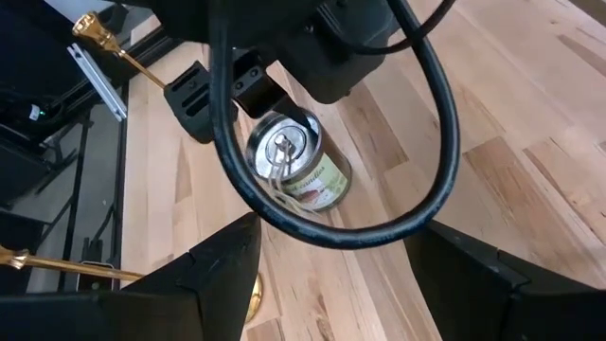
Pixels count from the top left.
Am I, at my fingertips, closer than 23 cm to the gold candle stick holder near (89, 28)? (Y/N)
N.
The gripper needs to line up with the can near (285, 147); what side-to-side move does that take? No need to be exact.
3 cm left.
